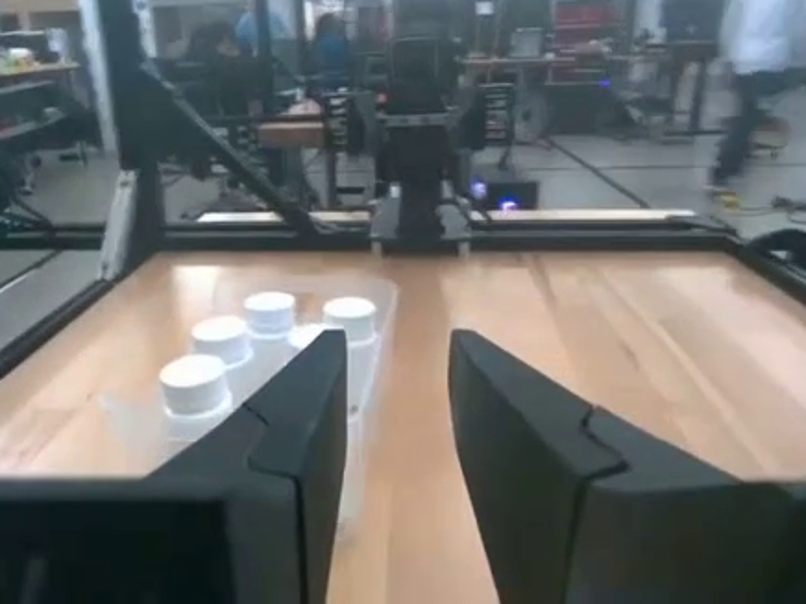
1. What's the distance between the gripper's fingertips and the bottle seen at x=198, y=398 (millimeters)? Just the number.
206
